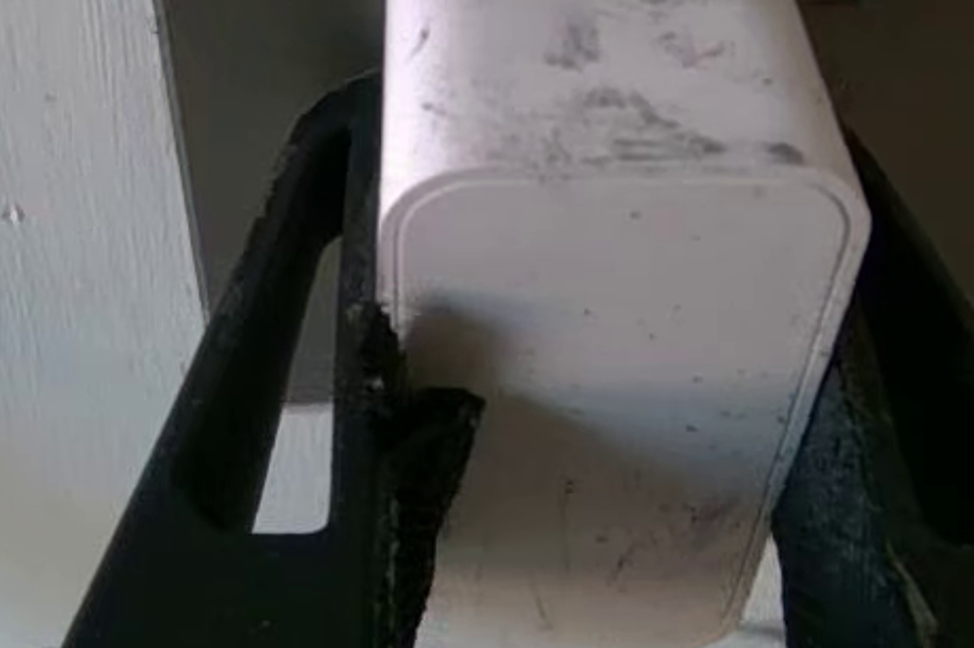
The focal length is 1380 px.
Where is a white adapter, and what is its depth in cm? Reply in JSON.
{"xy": [623, 198], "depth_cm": 8.5}
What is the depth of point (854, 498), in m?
0.084
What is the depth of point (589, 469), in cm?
10.1
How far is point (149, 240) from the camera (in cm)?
15.1
